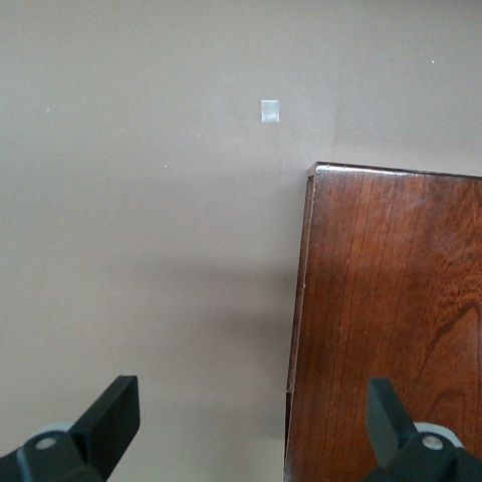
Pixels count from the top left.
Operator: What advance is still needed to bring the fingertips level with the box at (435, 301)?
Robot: 0.194 m
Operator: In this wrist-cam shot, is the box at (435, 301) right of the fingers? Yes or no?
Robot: yes
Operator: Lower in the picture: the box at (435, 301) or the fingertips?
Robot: the fingertips
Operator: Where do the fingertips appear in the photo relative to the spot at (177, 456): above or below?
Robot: above
